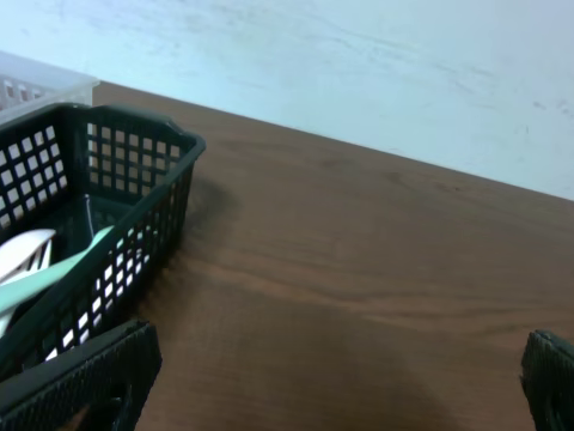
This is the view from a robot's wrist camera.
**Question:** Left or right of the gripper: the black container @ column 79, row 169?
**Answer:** left

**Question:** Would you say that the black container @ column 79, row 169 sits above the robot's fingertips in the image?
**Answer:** yes

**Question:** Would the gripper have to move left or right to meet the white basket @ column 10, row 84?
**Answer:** left

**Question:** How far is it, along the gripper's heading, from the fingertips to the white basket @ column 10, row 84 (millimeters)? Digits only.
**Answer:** 302

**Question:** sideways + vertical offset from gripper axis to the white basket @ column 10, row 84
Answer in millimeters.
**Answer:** left 307, up 32

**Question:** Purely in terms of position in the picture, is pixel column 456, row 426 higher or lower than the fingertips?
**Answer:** lower

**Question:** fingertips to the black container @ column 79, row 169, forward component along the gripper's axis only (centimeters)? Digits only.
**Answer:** 24.9

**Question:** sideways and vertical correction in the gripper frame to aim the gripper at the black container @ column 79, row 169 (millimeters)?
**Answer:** left 227, down 33

